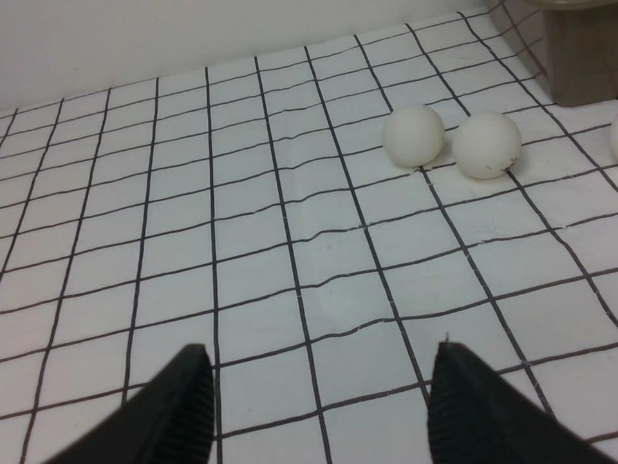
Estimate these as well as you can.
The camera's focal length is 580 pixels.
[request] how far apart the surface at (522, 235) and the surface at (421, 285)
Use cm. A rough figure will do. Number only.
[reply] 7
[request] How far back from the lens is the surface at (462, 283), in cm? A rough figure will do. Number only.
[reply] 31
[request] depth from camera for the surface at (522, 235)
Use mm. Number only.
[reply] 327
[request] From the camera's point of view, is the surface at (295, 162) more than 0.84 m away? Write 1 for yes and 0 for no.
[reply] 0
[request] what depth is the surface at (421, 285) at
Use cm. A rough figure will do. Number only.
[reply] 31
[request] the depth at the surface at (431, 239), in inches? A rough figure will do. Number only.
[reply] 13
